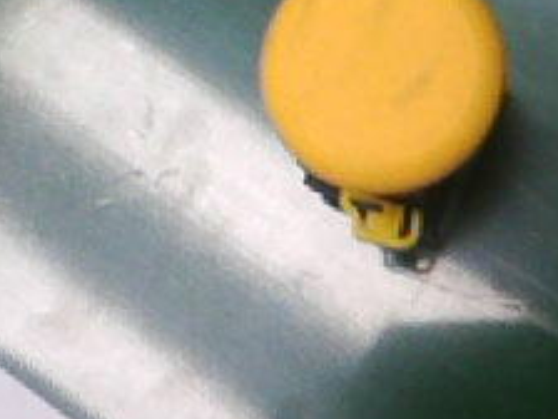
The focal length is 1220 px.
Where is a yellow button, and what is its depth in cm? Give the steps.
Pixel: (384, 63)
Endpoints: (275, 16), (491, 124)
Span in pixels = √((491 − 275)² + (124 − 16)²) = 241 px
Actual span ≈ 3.9 cm
Distance = focal length × actual span ÷ span in pixels = 1220 × 3.9 ÷ 241 = 19.7 cm
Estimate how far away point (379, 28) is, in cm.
19.4
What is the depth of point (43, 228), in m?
0.267
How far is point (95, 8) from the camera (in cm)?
27.4
